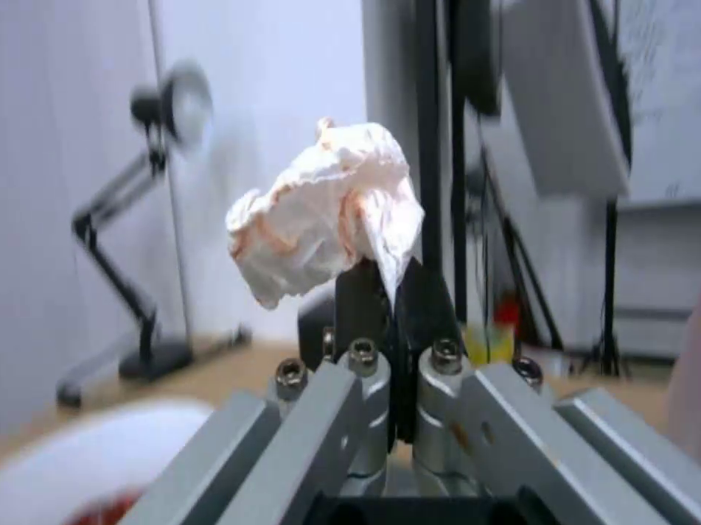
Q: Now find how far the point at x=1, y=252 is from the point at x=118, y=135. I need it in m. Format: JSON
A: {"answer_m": 0.379}
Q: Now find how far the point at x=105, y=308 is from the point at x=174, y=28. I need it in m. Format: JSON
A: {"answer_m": 0.614}
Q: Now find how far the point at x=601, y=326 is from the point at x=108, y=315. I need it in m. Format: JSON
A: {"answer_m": 2.856}
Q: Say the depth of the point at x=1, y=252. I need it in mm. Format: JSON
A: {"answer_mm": 909}
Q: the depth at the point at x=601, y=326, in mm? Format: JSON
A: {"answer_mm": 2475}
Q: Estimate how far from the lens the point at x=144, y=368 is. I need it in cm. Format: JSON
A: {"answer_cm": 70.8}
